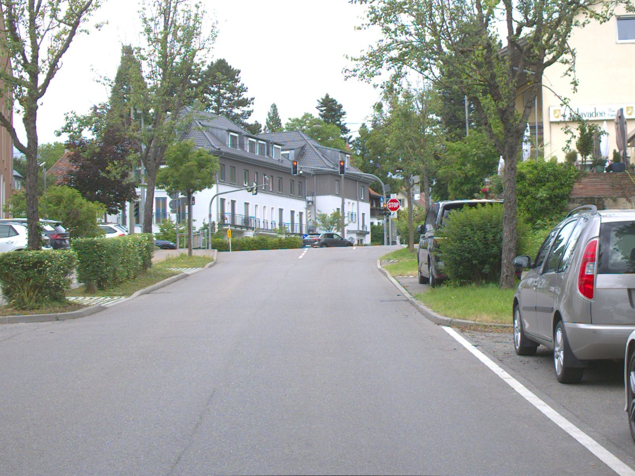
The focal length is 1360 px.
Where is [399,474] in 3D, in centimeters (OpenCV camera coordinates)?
(50, 144, 830)

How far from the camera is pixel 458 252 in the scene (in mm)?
25035

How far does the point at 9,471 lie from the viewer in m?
8.48

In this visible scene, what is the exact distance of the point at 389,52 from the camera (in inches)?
967

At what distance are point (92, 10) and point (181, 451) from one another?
14.4 m

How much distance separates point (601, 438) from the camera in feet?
31.7

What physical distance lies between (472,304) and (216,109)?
1719 centimetres

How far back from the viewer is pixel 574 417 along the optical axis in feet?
35.1

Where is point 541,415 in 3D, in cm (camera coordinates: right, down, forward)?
(177, 140, 1077)

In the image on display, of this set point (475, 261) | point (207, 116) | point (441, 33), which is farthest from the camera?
point (207, 116)

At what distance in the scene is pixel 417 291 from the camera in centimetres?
2867

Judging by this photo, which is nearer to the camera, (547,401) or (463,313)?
(547,401)

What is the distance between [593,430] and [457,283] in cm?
1529

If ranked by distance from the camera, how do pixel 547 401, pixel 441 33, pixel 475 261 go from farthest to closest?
pixel 475 261
pixel 441 33
pixel 547 401

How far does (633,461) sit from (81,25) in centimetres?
1541

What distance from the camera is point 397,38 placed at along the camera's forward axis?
2297 centimetres

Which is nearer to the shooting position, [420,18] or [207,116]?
[420,18]

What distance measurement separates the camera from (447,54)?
21892 millimetres

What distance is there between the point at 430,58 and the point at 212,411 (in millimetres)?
11667

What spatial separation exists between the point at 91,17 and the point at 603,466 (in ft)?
50.8

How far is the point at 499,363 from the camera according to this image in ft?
47.9

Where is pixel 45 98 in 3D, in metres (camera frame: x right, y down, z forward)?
(-4.50, -2.28, 22.50)

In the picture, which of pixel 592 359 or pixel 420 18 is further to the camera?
pixel 420 18
